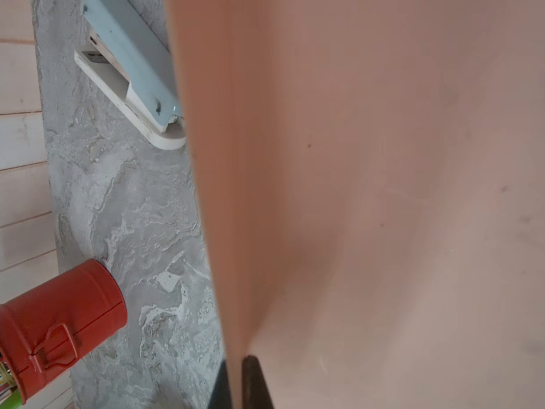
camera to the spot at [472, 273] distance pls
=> Roughly 5 inches from the viewpoint.
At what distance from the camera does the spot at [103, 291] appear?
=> About 12 inches.
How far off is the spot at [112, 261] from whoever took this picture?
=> It's about 13 inches away.
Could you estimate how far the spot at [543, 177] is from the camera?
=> Roughly 4 inches.
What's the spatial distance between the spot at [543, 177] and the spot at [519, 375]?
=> Approximately 3 inches.
